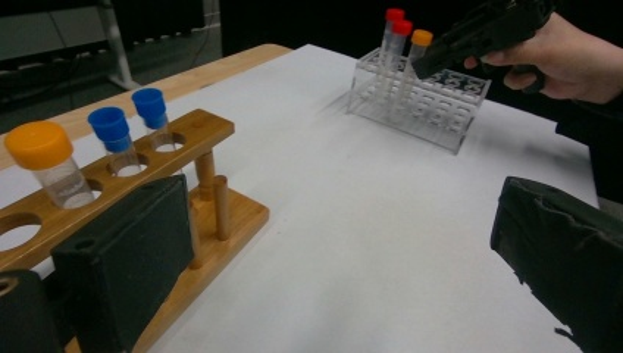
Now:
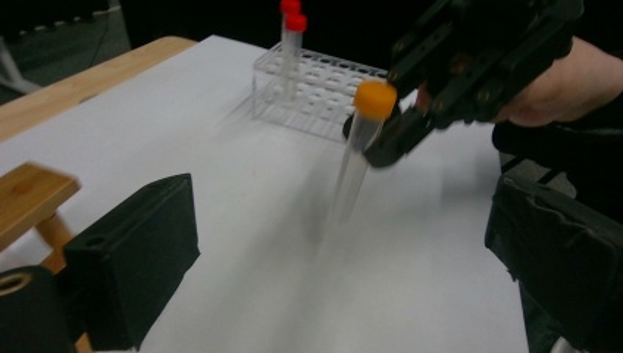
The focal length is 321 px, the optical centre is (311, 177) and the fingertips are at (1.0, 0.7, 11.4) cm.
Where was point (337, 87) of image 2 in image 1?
[431, 88]
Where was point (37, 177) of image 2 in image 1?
[207, 118]
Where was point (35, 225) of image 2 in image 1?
[196, 157]
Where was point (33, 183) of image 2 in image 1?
[204, 122]
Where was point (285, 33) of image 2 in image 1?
[387, 37]
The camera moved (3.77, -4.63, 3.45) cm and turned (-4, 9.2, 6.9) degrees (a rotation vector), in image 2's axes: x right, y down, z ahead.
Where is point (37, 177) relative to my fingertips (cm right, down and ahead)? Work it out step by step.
Match in image 1: (207, 118)
Lens distortion: small
Without the rotation = (207, 118) rotated by (4, -9.2, -6.9) degrees = (136, 107)
Disparity in x = 136 - 37 = 99 px
Pixels from centre = 136 - 311 = -175 px
Depth = (focal length × move right - pixels from centre × move ahead) / disparity = (321 × 3.77 - (-175) × 3.45) / 99 = (1210.17 - (-603.75)) / 99 = 1813.92 / 99 = 18.3 cm
Right of the camera ≈ -15.9 cm
Down from the camera ≈ 0.0 cm
Offset = (right, down, depth) - fingertips = (-15.9, 0.0, 18.3) - (1.0, 0.7, 11.4) = (-16.9, -0.7, 6.9) cm
Between the fingers? no
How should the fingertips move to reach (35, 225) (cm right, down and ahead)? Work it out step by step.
Match in image 1: (196, 157)
Lens distortion: small
Without the rotation = (196, 157) rotated by (4, -9.2, -6.9) degrees = (130, 150)
Disparity in x = 130 - 35 = 95 px
Pixels from centre = 130 - 311 = -181 px
Depth = (focal length × move right - pixels from centre × move ahead) / disparity = (321 × 3.77 - (-181) × 3.45) / 95 = (1210.17 - (-624.45)) / 95 = 1834.62 / 95 = 19.3 cm
Right of the camera ≈ -16.8 cm
Down from the camera ≈ 3.0 cm
Offset = (right, down, depth) - fingertips = (-16.8, 3.0, 19.3) - (1.0, 0.7, 11.4) = (-17.8, 2.3, 7.9) cm
Between the fingers? no
